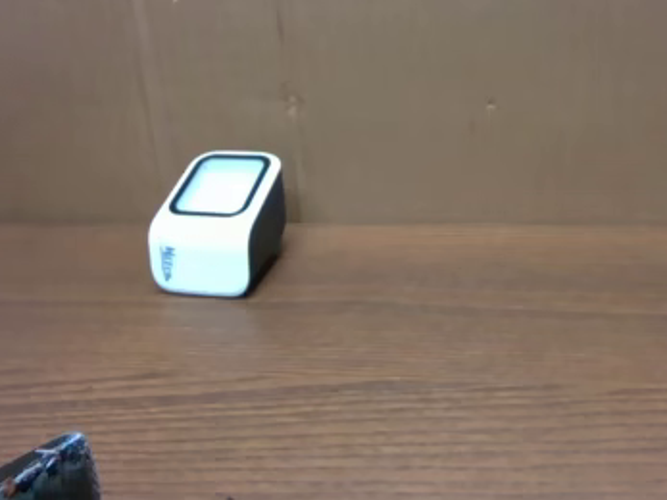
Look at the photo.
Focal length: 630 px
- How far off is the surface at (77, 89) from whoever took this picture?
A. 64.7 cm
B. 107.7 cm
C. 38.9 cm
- A. 64.7 cm
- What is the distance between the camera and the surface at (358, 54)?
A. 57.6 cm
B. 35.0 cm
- A. 57.6 cm
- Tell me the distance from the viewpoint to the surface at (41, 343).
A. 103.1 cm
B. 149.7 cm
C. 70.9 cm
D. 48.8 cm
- D. 48.8 cm
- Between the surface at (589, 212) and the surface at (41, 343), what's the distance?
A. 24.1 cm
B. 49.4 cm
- B. 49.4 cm
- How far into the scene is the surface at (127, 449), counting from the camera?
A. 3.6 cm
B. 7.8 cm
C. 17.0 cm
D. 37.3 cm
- D. 37.3 cm
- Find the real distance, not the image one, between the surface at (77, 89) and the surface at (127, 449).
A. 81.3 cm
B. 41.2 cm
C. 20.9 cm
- B. 41.2 cm
